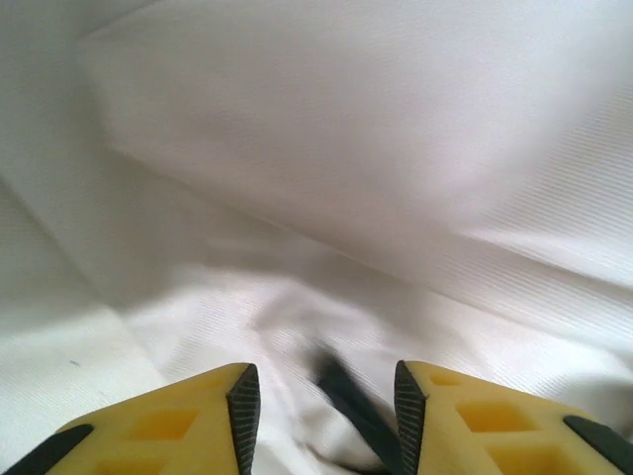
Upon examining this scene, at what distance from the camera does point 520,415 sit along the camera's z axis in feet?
0.217

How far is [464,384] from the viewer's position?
0.076m

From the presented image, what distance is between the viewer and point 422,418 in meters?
0.072

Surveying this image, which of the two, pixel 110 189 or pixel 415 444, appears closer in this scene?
pixel 415 444

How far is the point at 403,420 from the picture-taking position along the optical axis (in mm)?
88

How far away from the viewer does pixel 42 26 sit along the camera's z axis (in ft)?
0.360

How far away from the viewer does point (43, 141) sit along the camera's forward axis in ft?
0.376

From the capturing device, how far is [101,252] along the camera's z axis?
0.125 metres

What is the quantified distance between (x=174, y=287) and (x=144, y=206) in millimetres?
29

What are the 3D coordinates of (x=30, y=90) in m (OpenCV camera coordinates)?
(-0.085, -0.043, 0.112)

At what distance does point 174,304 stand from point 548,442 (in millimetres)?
115

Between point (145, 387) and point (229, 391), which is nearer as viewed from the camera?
point (229, 391)

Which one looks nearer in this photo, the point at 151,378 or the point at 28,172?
the point at 28,172

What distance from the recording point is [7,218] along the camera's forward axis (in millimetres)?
115

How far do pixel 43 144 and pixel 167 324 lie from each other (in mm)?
68

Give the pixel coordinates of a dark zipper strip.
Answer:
(351, 406)

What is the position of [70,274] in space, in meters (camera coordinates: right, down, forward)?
(-0.081, 0.012, 0.124)
